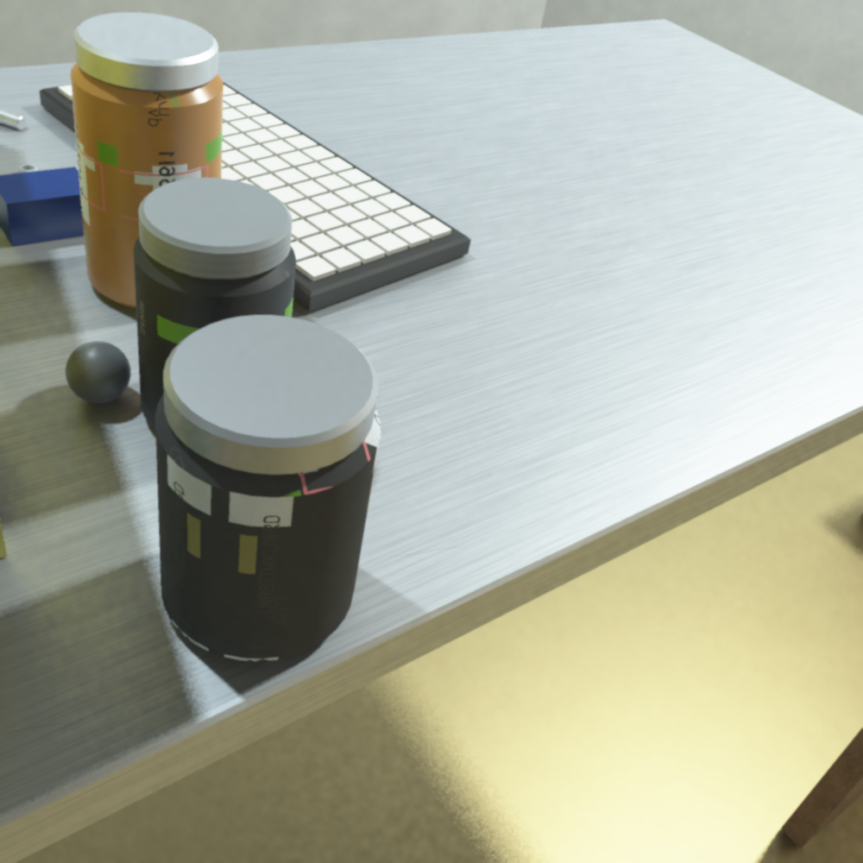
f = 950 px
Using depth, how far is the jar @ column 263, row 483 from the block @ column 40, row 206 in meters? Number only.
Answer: 0.321
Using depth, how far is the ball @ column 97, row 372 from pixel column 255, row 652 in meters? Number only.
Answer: 0.161
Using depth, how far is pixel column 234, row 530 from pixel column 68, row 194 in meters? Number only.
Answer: 0.318
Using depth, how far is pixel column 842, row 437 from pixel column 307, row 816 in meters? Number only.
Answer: 0.800
